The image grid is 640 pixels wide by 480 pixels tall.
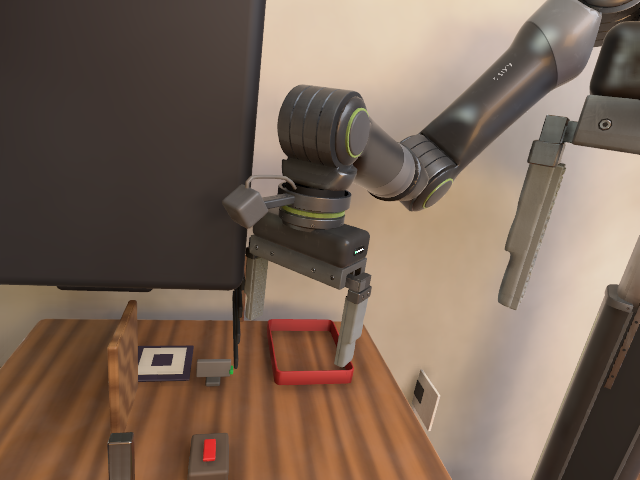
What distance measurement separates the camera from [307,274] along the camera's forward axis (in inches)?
15.10

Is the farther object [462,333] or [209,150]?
[462,333]

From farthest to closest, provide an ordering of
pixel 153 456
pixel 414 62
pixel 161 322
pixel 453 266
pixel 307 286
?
pixel 453 266
pixel 307 286
pixel 414 62
pixel 161 322
pixel 153 456

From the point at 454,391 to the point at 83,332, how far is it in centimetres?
101.0

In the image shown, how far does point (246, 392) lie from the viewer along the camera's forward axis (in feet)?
2.044

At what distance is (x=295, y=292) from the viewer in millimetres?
1004

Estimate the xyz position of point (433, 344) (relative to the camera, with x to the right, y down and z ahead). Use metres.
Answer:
(0.318, 0.293, 1.151)

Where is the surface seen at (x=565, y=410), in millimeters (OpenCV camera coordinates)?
(521, 362, 870)

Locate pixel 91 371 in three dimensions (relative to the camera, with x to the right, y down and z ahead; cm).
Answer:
(-34.5, 19.9, 62.0)

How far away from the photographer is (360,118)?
0.343 m

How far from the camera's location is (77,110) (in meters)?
0.346

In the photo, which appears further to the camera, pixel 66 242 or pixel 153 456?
pixel 153 456

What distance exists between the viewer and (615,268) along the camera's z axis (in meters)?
1.193

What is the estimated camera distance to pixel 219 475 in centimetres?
46.5

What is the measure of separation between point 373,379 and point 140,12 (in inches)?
23.72

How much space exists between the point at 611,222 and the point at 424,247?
0.552 metres

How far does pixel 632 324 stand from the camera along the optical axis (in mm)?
757

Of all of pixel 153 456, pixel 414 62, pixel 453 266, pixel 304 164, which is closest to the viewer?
pixel 304 164

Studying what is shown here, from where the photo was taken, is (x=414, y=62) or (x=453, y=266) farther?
(x=453, y=266)

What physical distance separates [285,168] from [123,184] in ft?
0.486

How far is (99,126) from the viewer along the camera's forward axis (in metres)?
0.354

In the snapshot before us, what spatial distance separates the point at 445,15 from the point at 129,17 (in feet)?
2.374

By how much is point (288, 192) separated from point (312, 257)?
64mm
